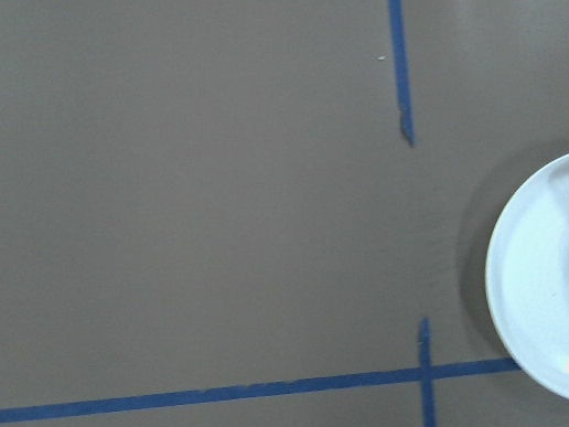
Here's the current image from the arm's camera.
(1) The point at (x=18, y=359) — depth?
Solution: 37.3 centimeters
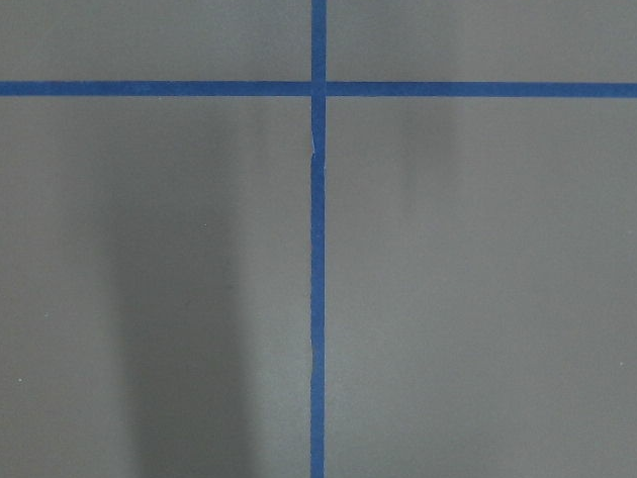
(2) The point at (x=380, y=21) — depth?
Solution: 31.2 centimeters
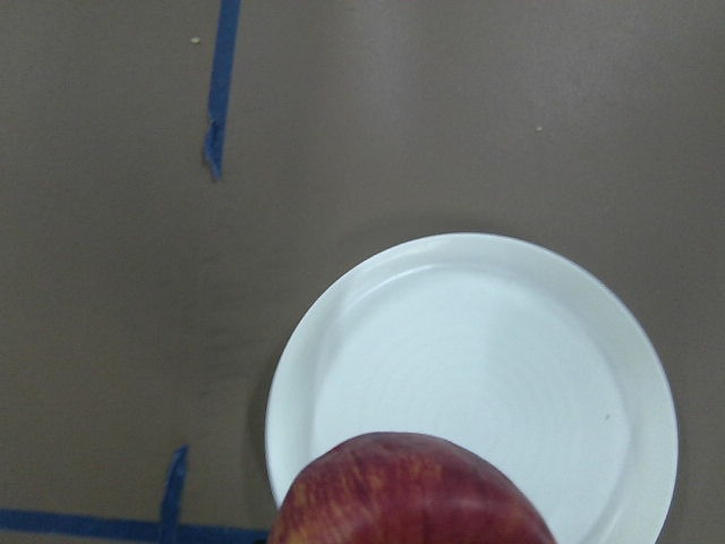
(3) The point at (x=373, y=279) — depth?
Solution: 24.9 centimeters
